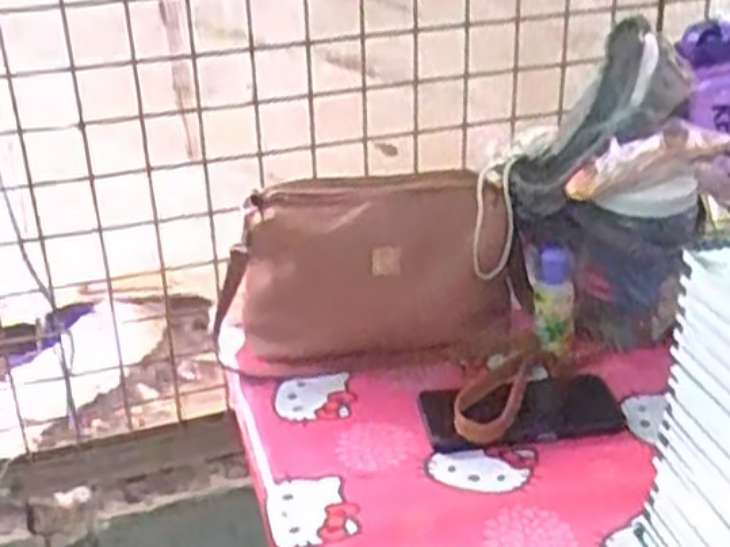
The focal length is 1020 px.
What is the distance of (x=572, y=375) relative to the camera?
0.927m

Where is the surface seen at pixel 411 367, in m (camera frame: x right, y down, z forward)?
(0.043, 0.088, 0.946)

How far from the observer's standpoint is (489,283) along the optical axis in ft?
3.165

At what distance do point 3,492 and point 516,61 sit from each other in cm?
70.5

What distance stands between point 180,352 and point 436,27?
1499mm

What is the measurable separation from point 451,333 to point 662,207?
22.8 cm

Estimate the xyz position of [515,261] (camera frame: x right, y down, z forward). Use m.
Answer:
(0.144, -0.011, 0.974)

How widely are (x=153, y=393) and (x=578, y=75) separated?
1.671 m

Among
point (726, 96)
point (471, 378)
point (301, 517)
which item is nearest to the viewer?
point (301, 517)

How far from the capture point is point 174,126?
1.032 meters

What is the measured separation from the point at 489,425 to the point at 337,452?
0.426 ft

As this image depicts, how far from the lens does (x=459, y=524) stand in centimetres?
76.2

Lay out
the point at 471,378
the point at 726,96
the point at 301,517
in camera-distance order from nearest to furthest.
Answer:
the point at 301,517 → the point at 471,378 → the point at 726,96

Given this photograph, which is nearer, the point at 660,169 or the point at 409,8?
the point at 660,169

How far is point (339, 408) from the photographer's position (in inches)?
35.31

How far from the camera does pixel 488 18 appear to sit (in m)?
1.053

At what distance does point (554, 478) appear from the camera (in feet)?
2.622

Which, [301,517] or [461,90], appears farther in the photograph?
[461,90]

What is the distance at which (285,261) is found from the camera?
0.913m

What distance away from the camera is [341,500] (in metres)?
0.785

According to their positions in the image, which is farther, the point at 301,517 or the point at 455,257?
the point at 455,257

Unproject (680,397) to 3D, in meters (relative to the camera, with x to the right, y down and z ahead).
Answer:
(0.175, 0.069, 0.563)

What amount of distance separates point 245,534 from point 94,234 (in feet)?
1.264
